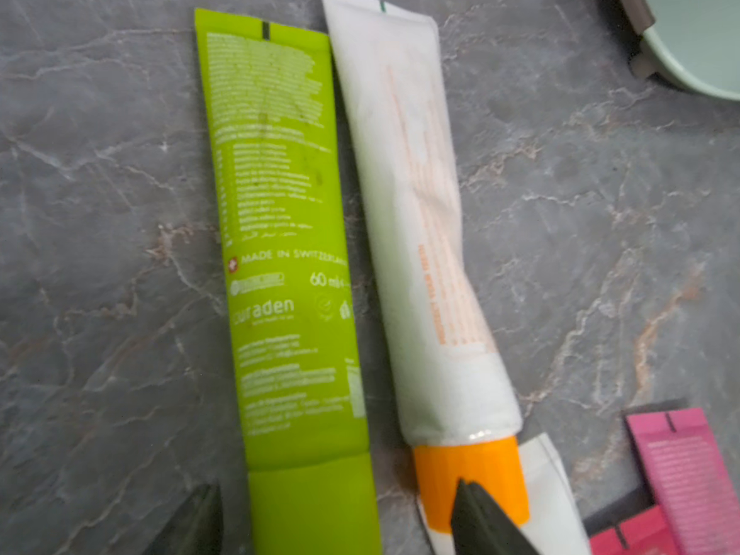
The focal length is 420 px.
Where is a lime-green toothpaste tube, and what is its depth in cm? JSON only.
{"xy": [265, 64], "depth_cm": 12.7}
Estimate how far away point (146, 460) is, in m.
0.102
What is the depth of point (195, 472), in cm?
10.5
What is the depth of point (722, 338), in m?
0.209
